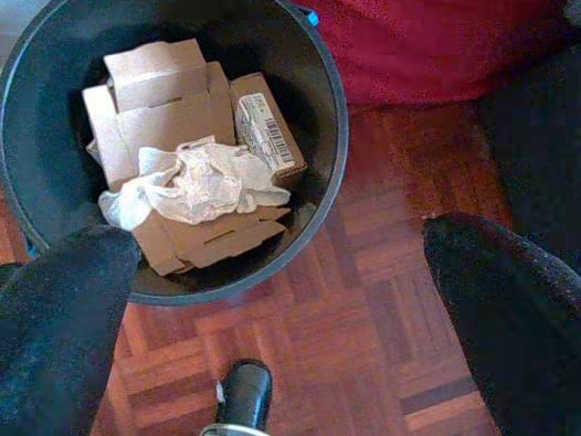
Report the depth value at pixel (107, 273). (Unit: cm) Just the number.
8
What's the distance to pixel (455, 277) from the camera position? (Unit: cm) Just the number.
9
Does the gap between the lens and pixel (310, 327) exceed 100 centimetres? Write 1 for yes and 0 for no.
0
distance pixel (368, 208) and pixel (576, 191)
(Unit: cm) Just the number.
25
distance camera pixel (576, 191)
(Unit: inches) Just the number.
19
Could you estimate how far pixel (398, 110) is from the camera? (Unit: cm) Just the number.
63
